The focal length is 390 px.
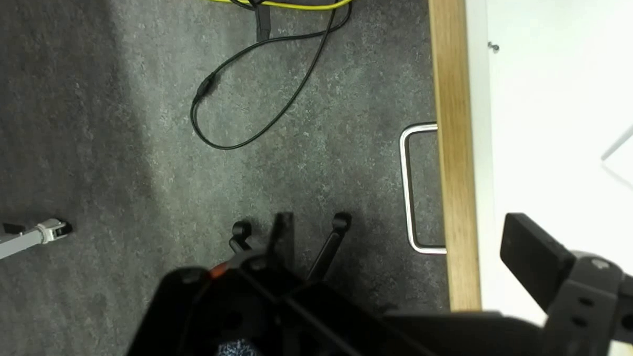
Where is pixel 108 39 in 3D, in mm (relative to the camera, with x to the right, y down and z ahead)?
(-663, -444, 1240)

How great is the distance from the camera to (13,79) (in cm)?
139.9

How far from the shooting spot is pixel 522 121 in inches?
12.39

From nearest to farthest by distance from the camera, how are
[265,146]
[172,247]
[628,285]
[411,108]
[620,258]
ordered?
[628,285]
[620,258]
[411,108]
[265,146]
[172,247]

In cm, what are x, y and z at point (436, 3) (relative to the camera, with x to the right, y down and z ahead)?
(6.5, -9.5, 21.0)

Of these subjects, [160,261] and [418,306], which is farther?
[160,261]

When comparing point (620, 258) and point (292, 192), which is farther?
point (292, 192)

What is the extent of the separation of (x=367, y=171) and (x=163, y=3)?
0.784m

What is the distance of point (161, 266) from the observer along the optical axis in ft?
4.677

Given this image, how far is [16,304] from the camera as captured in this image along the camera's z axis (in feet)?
5.663

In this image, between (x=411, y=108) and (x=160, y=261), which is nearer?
(x=411, y=108)

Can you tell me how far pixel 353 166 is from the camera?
1124 millimetres

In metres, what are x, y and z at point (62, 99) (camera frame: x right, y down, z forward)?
(-0.886, -0.273, 1.357)

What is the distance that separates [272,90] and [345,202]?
1.303 ft

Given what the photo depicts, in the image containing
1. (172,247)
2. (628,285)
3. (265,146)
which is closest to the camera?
(628,285)

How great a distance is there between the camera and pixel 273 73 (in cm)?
111.9

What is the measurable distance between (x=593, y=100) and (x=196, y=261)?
1306 mm

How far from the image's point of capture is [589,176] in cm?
31.0

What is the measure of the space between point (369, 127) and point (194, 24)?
0.601 metres

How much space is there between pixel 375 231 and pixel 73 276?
1245mm

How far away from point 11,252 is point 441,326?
1676 millimetres

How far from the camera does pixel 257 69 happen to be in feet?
3.706

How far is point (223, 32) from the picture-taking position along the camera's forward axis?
1.120 m
